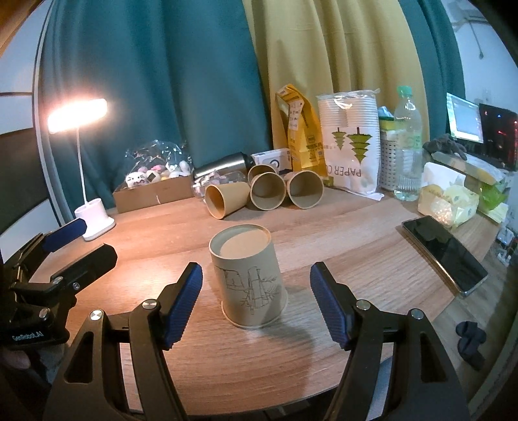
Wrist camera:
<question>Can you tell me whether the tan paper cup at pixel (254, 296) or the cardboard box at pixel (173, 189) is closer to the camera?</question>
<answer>Going with the tan paper cup.</answer>
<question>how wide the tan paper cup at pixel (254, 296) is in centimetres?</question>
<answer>It measures about 5cm.</answer>
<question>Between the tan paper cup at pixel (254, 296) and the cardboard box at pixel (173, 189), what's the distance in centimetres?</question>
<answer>45cm</answer>
